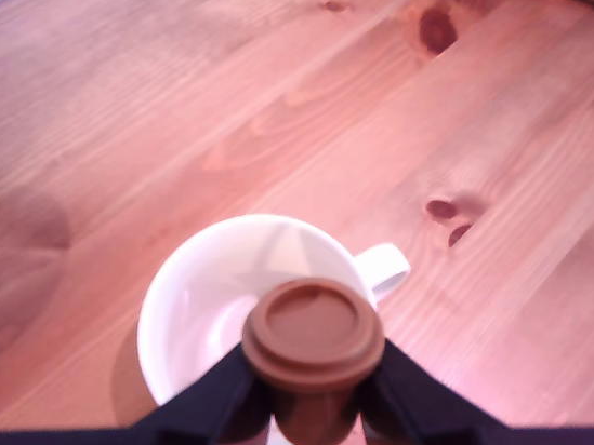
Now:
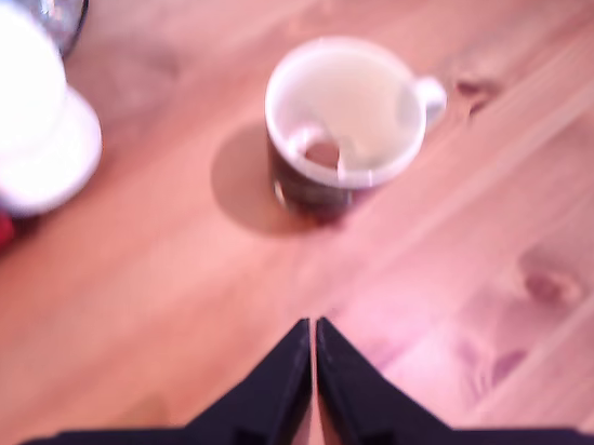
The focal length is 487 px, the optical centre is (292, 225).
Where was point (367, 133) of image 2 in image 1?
hidden
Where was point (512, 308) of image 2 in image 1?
out of view
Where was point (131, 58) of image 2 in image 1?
[7, 232]
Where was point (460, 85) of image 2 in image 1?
[433, 207]
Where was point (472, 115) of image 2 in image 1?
[452, 247]
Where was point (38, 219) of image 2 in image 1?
out of view
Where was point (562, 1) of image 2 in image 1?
[543, 81]
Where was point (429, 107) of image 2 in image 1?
[387, 285]
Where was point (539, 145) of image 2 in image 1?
[544, 276]
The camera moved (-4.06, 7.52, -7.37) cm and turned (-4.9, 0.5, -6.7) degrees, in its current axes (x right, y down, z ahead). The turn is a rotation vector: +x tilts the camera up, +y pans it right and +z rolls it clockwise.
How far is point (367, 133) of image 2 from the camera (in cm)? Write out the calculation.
Match in image 1: hidden, so can't triangulate
Estimated depth ≈ 29.7 cm
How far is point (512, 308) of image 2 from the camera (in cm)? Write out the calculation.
Match in image 1: out of view, so can't triangulate
Estimated depth ≈ 29.6 cm
